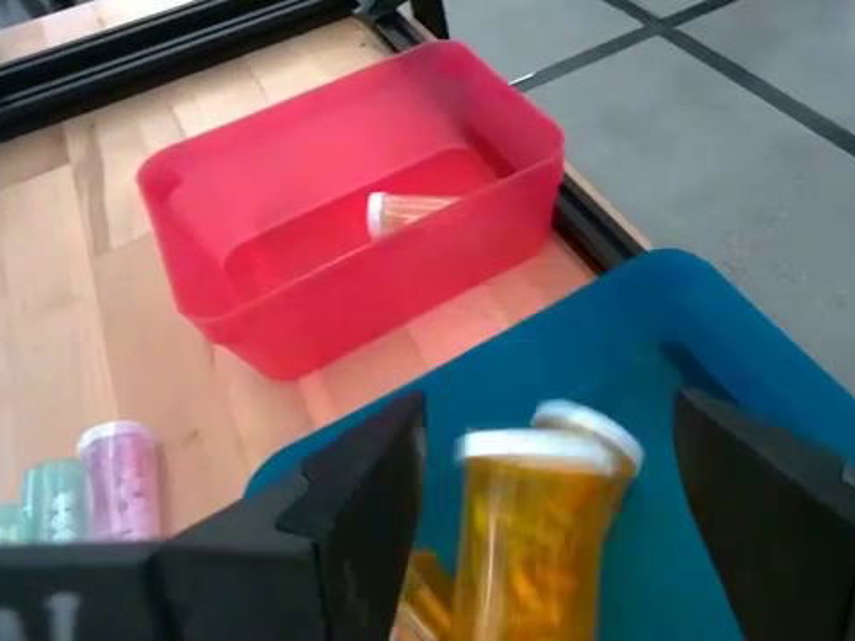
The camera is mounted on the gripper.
1. Judging by the image, how wide do you think the red bin at pixel column 350, row 198 is?
A: 40.7 cm B: 27.3 cm C: 18.4 cm
C
2. Find the real distance, not the image one, between the red bin at pixel column 350, row 198 and the blue bin at pixel column 775, row 401.
A: 26.5 cm B: 45.2 cm C: 77.2 cm D: 15.5 cm
A
3. Find the distance between the blue bin at pixel column 775, row 401 and the camera.
A: 9.4 cm B: 21.3 cm C: 14.2 cm D: 6.2 cm
B
